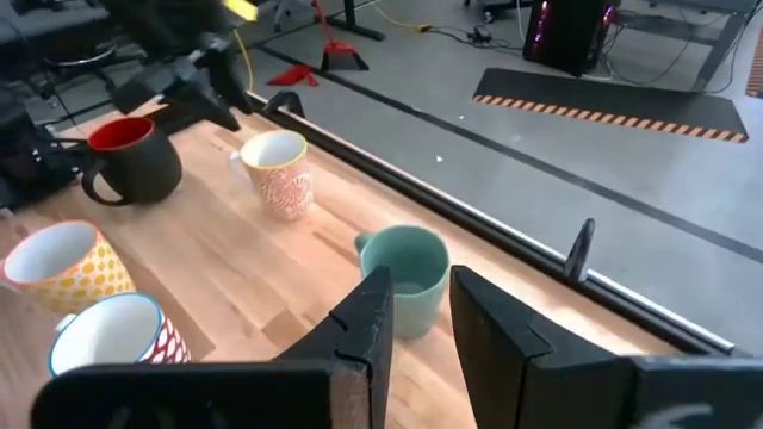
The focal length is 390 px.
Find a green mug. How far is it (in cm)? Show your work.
Location: (407, 249)
Edge pixels: (395, 227), (422, 335)
Size in pixels = sqrt((422 - 395)^2 + (335 - 227)^2) = 111 px
Real size ≈ 11.9 cm
Depth = focal length * real size / size in pixels = 390 * 11.9 / 111 = 41.8 cm
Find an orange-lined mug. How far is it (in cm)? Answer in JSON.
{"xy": [80, 269], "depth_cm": 38.1}
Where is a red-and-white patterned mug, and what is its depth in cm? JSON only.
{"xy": [121, 333], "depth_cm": 34.9}
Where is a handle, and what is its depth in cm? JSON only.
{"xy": [88, 178], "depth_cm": 52.2}
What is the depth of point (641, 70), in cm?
258.2
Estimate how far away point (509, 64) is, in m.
2.770
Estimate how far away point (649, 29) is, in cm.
254.5
